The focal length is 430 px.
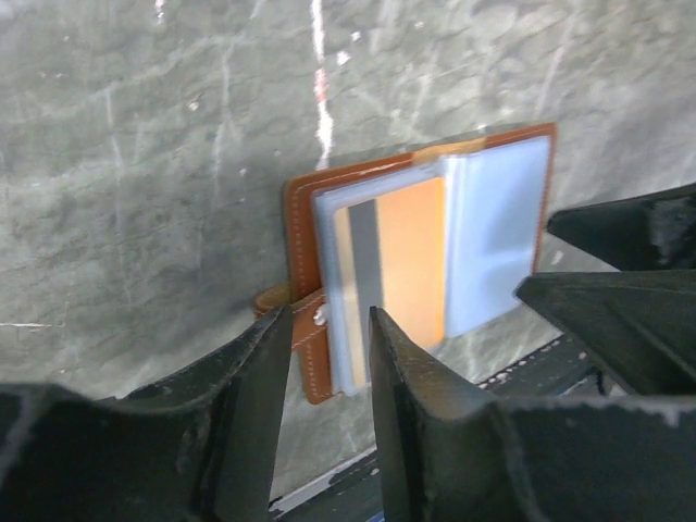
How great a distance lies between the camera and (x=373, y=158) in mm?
168

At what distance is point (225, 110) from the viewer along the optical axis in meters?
0.131

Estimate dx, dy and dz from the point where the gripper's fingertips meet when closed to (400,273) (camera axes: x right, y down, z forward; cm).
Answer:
(2.2, -1.5, 3.3)

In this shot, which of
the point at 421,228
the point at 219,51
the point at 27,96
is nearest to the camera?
the point at 27,96

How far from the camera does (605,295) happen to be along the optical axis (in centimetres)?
17.0

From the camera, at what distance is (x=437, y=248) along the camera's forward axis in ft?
0.624

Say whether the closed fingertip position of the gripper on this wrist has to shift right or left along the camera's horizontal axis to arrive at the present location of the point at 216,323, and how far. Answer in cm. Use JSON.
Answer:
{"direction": "left", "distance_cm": 4.9}

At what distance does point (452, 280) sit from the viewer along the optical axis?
0.206m

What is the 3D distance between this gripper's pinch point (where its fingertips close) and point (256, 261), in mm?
40

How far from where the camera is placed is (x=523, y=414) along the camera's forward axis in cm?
3.3

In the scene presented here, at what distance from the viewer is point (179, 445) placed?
4.6cm

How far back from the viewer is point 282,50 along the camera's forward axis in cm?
13.4

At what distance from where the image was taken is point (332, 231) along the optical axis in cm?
15.6

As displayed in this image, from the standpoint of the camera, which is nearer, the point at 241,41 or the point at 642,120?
the point at 241,41

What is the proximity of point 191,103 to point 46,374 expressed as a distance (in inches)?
3.69

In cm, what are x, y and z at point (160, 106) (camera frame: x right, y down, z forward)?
(-5.3, -4.5, 12.1)

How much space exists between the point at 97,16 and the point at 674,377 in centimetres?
22.4

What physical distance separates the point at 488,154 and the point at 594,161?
4.57 inches

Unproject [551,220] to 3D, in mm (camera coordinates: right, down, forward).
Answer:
(121, -26, 251)

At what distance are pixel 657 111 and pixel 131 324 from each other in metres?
0.337

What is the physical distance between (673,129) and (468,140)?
0.221 meters

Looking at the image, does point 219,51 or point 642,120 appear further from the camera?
point 642,120

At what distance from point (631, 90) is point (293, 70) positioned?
228mm

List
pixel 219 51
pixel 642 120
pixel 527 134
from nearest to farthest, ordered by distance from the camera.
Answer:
pixel 219 51 → pixel 527 134 → pixel 642 120

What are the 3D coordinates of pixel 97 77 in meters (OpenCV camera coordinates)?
(-0.065, -0.049, 0.110)

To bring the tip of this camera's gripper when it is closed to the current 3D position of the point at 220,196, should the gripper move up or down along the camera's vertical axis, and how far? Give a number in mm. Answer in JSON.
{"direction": "up", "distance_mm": 41}

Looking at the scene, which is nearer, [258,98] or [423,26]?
[258,98]
